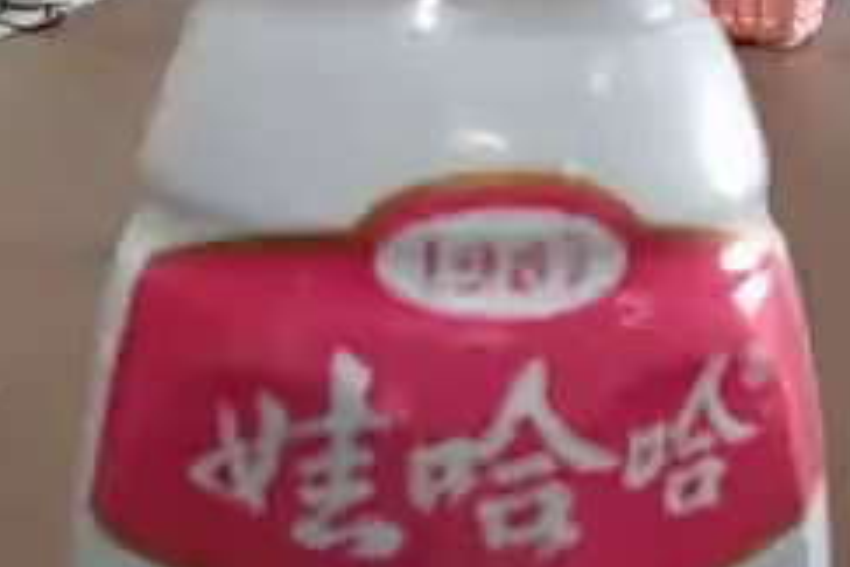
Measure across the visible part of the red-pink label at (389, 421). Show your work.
Real size ≈ 4.9 cm
Edge pixels: (106, 421), (816, 421)
Size in pixels = 816 − 106 = 710 px
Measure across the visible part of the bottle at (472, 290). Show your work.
Real size ≈ 4.7 cm
Edge pixels: (110, 290), (795, 290)
Size in pixels = 795 − 110 = 685 px
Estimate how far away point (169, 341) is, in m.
0.09
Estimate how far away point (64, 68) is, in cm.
109.3
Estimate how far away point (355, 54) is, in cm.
8.6
